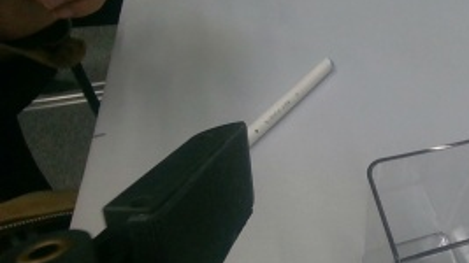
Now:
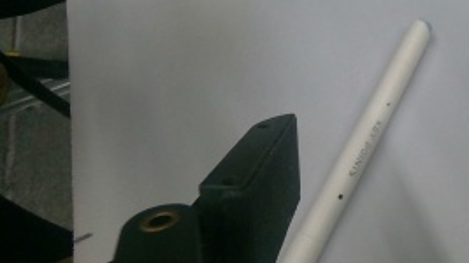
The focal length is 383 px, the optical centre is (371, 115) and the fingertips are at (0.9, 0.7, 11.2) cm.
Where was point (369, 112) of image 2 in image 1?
[285, 96]
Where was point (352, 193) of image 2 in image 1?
[264, 133]
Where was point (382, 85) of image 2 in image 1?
[296, 84]
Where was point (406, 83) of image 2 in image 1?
[310, 87]
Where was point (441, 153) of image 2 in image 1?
[320, 124]
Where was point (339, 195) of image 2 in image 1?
[256, 130]
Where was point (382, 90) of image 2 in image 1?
[295, 87]
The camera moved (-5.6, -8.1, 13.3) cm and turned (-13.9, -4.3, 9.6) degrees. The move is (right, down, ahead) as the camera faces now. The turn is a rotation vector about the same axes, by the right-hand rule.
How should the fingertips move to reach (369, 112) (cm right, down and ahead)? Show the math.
Match in image 1: (285, 96)
Lens distortion: small
With the camera's turn undone = (285, 96) rotated by (13.9, 4.3, -9.6) degrees = (302, 14)
Parallax in y = 14 - 112 = -98 px
Pixels from centre = 14 - 115 = -101 px
Depth = (focal length * move down - pixels from centre * move ahead) / parallax = (383 * (-8.1) - (-101) * 13.3) / (-98) = (-3102.3 - (-1343.3)) / (-98) = -1759 / (-98) = 17.9 cm
Right of the camera = (x - centre x) * depth / focal length = (369 - 371) * 17.9 / 383 = -0.1 cm
Down from the camera = (y - centre y) * depth / focal length = (112 - 115) * 17.9 / 383 = -0.1 cm
Offset = (right, down, depth) - fingertips = (-0.1, -0.1, 17.9) - (0.9, 0.7, 11.2) = (-1.0, -0.8, 6.7) cm
Between the fingers? no
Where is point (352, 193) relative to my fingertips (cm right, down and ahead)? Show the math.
Match in image 1: (264, 133)
Lens distortion: small
With the camera's turn undone = (264, 133) rotated by (13.9, 4.3, -9.6) degrees = (290, 55)
Parallax in y = 55 - 193 = -138 px
Pixels from centre = 55 - 115 = -60 px
Depth = (focal length * move down - pixels from centre * move ahead) / parallax = (383 * (-8.1) - (-60) * 13.3) / (-138) = (-3102.3 - (-798)) / (-138) = -2304.3 / (-138) = 16.7 cm
Right of the camera = (x - centre x) * depth / focal length = (352 - 371) * 16.7 / 383 = -0.8 cm
Down from the camera = (y - centre y) * depth / focal length = (193 - 115) * 16.7 / 383 = 3.4 cm
Offset = (right, down, depth) - fingertips = (-0.8, 3.4, 16.7) - (0.9, 0.7, 11.2) = (-1.7, 2.7, 5.5) cm
Between the fingers? no
